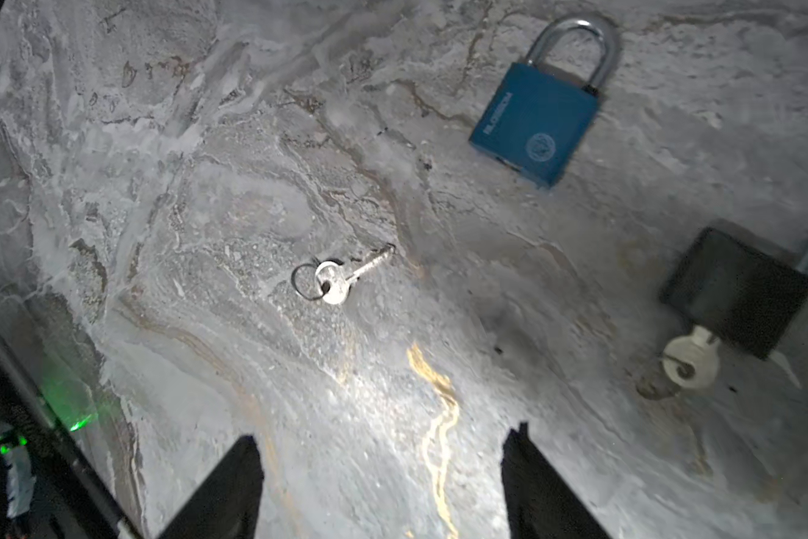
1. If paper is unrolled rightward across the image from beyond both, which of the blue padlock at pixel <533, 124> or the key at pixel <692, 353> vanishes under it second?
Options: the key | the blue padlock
the key
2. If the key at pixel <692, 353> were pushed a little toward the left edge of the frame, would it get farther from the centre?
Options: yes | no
no
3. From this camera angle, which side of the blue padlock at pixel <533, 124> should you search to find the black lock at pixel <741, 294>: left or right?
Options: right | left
right
